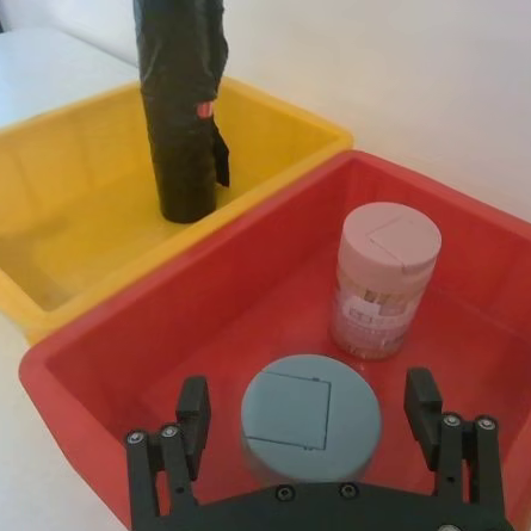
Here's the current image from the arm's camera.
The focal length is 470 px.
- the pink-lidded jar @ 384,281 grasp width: 4.6 centimetres
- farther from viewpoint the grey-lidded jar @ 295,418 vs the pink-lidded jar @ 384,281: the pink-lidded jar
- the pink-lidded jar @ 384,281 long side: 8.8 centimetres
